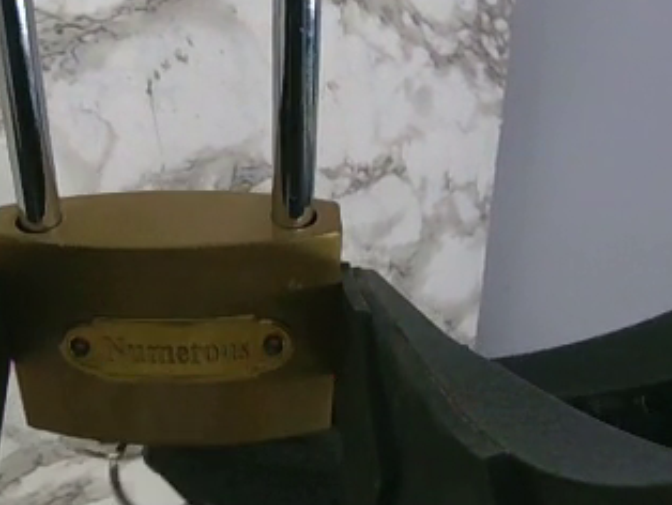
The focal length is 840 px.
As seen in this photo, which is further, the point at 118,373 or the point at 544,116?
the point at 544,116

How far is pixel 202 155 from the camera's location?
0.408 m

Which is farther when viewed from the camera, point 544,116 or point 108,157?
point 544,116

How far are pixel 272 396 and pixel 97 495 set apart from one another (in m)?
0.285

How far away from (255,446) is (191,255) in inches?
1.85

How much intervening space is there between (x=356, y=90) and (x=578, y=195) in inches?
10.63

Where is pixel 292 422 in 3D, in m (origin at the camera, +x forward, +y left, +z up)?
(0.147, 0.008, -0.029)

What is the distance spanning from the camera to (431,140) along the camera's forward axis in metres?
0.607

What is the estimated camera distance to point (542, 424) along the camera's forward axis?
0.084 metres

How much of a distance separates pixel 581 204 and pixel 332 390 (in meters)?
0.597

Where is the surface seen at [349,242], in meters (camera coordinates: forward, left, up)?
(0.539, -0.007, 0.007)

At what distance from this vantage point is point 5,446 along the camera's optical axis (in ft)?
1.117

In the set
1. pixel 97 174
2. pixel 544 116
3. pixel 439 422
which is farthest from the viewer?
pixel 544 116

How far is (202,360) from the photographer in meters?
0.135

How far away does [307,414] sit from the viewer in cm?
14.8

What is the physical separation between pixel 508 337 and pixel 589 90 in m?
0.216

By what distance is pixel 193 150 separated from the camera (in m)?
0.402

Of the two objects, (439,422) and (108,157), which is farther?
(108,157)

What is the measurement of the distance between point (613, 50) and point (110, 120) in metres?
0.462

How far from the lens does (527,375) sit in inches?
7.36

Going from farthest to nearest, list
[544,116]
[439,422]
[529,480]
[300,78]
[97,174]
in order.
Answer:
1. [544,116]
2. [97,174]
3. [300,78]
4. [439,422]
5. [529,480]

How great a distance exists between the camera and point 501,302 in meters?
0.752

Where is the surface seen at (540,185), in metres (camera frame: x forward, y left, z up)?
(0.722, -0.166, 0.057)
